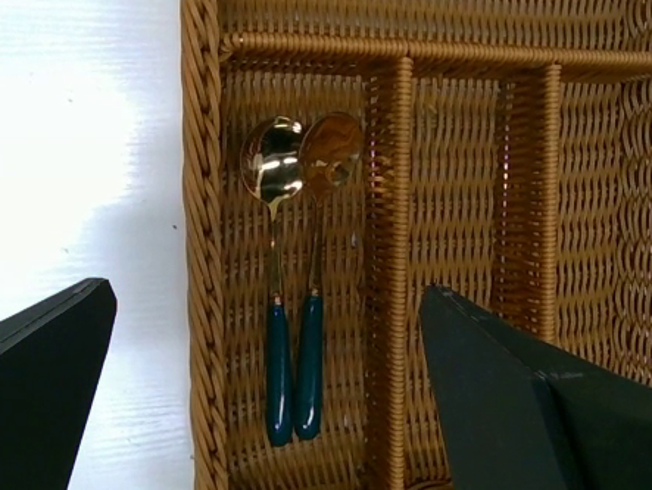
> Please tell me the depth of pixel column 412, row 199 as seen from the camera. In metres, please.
About 0.344 m from the camera.
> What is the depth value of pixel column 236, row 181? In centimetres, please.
The camera is 31.2 cm from pixel column 236, row 181.
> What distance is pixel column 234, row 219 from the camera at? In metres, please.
I'd say 0.313 m.
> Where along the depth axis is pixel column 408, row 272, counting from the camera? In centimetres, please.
The depth is 35.0 cm.
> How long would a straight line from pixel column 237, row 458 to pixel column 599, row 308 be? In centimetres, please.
That's roughly 24.9 cm.
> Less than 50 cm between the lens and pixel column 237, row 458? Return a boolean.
true
